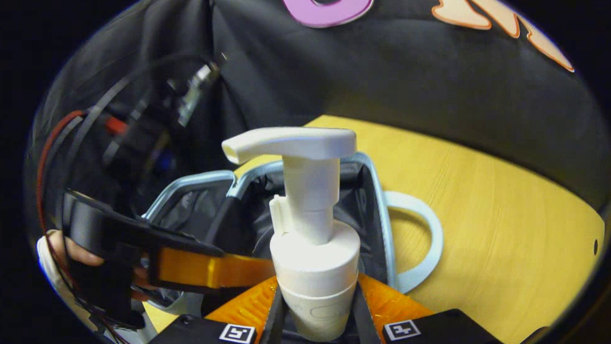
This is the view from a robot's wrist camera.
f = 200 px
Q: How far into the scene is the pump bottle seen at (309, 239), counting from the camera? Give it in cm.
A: Roughly 8.7 centimeters.
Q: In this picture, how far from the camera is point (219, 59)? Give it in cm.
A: Roughly 65.3 centimeters.
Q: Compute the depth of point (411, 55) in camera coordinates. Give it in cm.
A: Roughly 30.1 centimeters.
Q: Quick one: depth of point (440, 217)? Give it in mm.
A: Roughly 257 millimeters.
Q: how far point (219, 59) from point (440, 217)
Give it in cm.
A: Roughly 95.0 centimeters.
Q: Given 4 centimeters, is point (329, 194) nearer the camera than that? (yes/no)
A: No.
